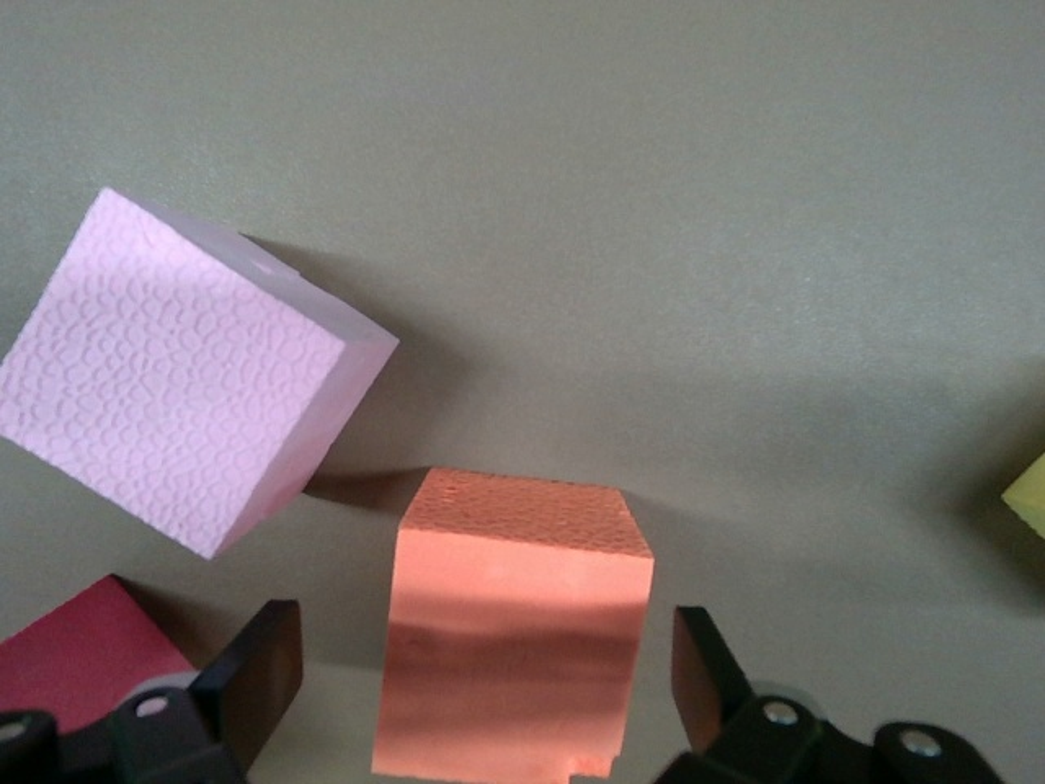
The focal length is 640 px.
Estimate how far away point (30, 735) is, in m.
0.095
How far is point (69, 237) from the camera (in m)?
0.191
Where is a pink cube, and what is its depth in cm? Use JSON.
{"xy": [180, 371], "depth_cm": 13.4}
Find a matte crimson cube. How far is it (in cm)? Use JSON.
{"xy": [71, 665], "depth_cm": 17.2}
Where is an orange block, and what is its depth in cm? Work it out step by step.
Pixel: (520, 580)
Endpoints: (391, 619), (638, 646)
Apparent size = √((638 − 391)² + (646 − 619)²) = 248 px
True size ≈ 5.6 cm
Distance = focal length × true size / apparent size = 640 × 5.6 / 248 = 14.5 cm
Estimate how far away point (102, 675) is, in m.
0.177
